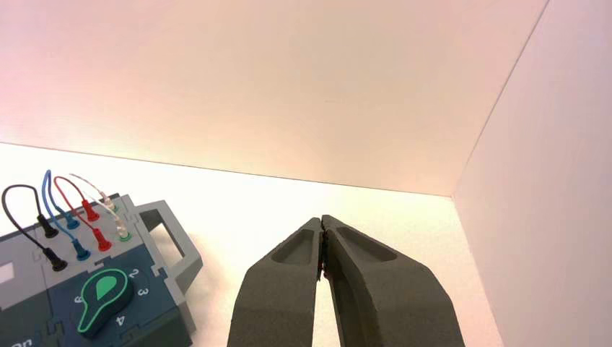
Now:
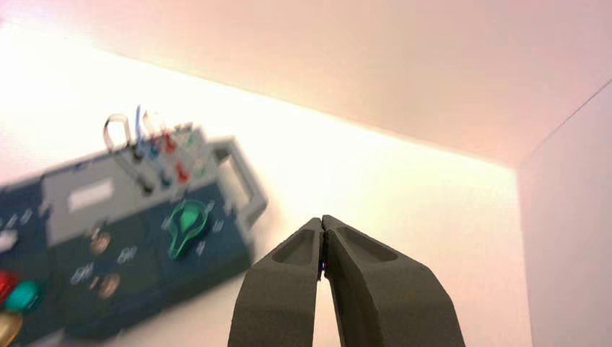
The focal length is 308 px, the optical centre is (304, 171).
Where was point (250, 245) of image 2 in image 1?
[184, 304]
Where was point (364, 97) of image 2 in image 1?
[297, 151]
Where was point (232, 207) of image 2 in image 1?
[162, 265]
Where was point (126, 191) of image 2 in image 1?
[33, 269]
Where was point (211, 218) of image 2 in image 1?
[136, 282]
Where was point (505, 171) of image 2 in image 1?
[441, 202]
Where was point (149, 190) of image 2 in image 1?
[63, 264]
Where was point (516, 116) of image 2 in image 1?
[433, 147]
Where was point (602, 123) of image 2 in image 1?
[499, 138]
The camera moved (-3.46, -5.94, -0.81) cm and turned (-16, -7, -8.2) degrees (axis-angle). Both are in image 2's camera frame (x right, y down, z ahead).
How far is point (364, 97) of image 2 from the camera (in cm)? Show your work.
Same point in image 1: (297, 151)
Lens distortion: small
Without the rotation = (297, 151) rotated by (16, 7, 8.2) degrees = (345, 62)
Shift in y = 62 - 97 = -35 px
Pixels from centre = 62 - 171 = -109 px
Depth = (focal length * move down - pixels from centre * move ahead) / shift = (308 * (-5.94) - (-109) * (-0.81)) / (-35) = (-1829.52 - 88.29) / (-35) = -1917.81 / (-35) = 54.8 cm
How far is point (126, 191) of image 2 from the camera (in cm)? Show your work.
Same point in image 1: (33, 269)
Lens distortion: small
Without the rotation = (33, 269) rotated by (16, 7, 8.2) degrees = (96, 143)
Shift in y = 143 - 191 = -48 px
Pixels from centre = 143 - 171 = -28 px
Depth = (focal length * move down - pixels from centre * move ahead) / shift = (308 * (-5.94) - (-28) * (-0.81)) / (-48) = (-1829.52 - 22.68) / (-48) = -1852.2 / (-48) = 38.6 cm
